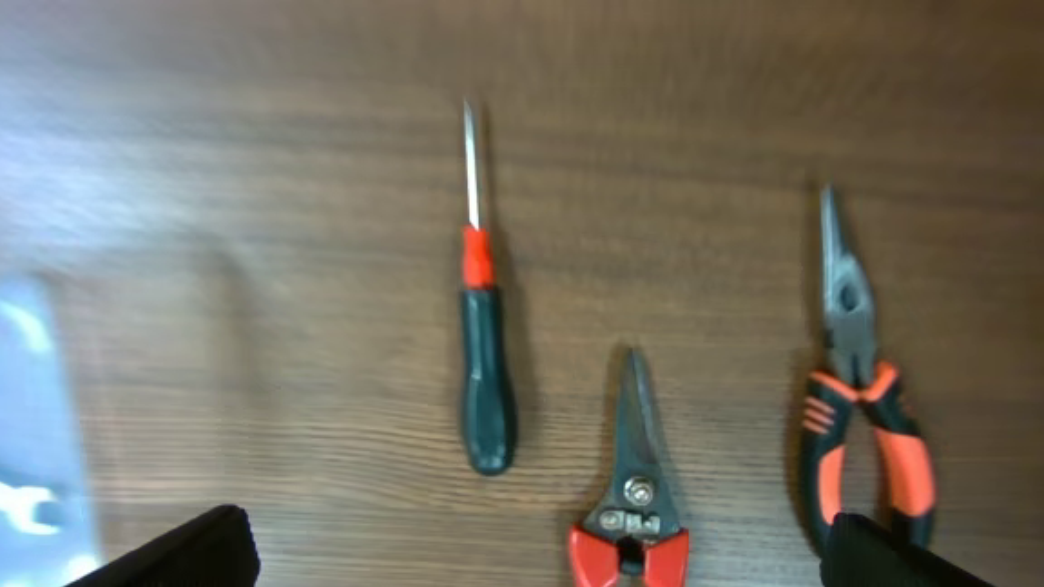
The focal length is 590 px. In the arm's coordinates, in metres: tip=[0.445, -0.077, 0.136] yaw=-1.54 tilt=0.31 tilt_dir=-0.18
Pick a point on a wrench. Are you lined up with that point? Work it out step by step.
Wrench: pixel (19, 500)
Going straight down, the gripper lands at: (515, 362)
Error right in the picture ~ -0.209 m
Error up in the picture ~ -0.059 m
Picture right, in the arm's axes = (cos(yaw), sin(yaw)) = (cos(-1.54), sin(-1.54)) = (0.031, -1.000)
Picture up, in the arm's axes = (-sin(yaw), cos(yaw)) = (1.000, 0.031)
Move = error right * picture right + error up * picture up = -0.209 * (0.031, -1.000) + (-0.059) * (1.000, 0.031) = (-0.065, 0.207) m
Target = tip + move = (0.445, -0.077) + (-0.065, 0.207) = (0.380, 0.130) m
Distance to move = sqrt((-0.065)**2 + 0.207**2) = 0.217 m
Lined up (within 0.02 m)? 0.217 >= 0.02, so no
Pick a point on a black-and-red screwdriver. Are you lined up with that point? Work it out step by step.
Black-and-red screwdriver: pixel (490, 399)
Going straight down, the gripper lands at: (515, 362)
Error right in the picture ~ -0.010 m
Error up in the picture ~ -0.012 m
Picture right, in the arm's axes = (cos(yaw), sin(yaw)) = (cos(-1.54), sin(-1.54)) = (0.031, -1.000)
Picture up, in the arm's axes = (-sin(yaw), cos(yaw)) = (1.000, 0.031)
Move = error right * picture right + error up * picture up = -0.010 * (0.031, -1.000) + (-0.012) * (1.000, 0.031) = (-0.012, 0.010) m
Target = tip + move = (0.445, -0.077) + (-0.012, 0.010) = (0.433, -0.067) m
Distance to move = sqrt((-0.012)**2 + 0.010**2) = 0.016 m
Lined up (within 0.02 m)? 0.016 < 0.02, so yes
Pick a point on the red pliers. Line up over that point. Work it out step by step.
Red pliers: pixel (629, 537)
Going straight down, the gripper lands at: (515, 362)
Error right in the picture ~ 0.048 m
Error up in the picture ~ -0.074 m
Picture right, in the arm's axes = (cos(yaw), sin(yaw)) = (cos(-1.54), sin(-1.54)) = (0.031, -1.000)
Picture up, in the arm's axes = (-sin(yaw), cos(yaw)) = (1.000, 0.031)
Move = error right * picture right + error up * picture up = 0.048 * (0.031, -1.000) + (-0.074) * (1.000, 0.031) = (-0.073, -0.050) m
Target = tip + move = (0.445, -0.077) + (-0.073, -0.050) = (0.372, -0.127) m
Distance to move = sqrt((-0.073)**2 + (-0.050)**2) = 0.088 m
Lined up already (within 0.02 m)? 0.088 >= 0.02, so no
